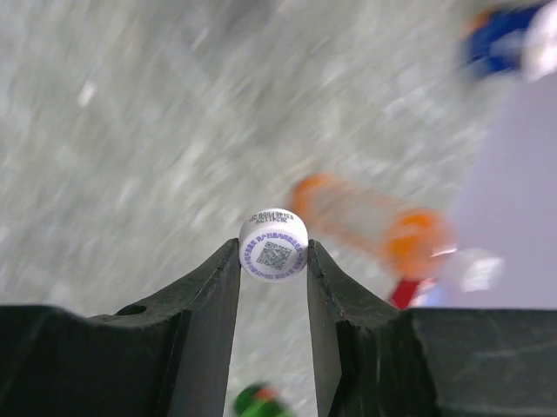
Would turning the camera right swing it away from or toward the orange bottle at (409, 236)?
Toward.
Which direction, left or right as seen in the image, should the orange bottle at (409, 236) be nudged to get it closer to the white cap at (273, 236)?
Left.
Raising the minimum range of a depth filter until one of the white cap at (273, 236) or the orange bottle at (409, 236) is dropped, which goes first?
The white cap.
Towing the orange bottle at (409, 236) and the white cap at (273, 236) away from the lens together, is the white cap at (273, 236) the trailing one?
Yes.
